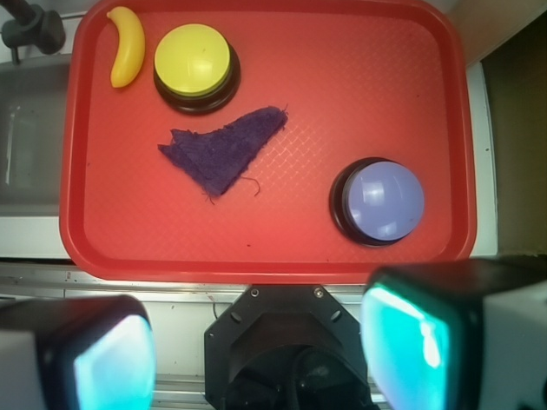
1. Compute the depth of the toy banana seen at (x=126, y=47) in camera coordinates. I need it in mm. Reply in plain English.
I'd estimate 267 mm.
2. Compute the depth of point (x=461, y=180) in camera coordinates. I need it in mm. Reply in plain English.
I'd estimate 293 mm.
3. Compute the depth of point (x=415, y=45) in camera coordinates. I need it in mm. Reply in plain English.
I'd estimate 309 mm.
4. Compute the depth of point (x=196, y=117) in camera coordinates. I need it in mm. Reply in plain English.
I'd estimate 286 mm.
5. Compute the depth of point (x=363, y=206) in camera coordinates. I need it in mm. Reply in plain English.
I'd estimate 259 mm.
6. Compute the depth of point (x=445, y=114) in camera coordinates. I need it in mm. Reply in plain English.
I'd estimate 305 mm.
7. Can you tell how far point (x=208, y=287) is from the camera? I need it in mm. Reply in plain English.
Roughly 278 mm.
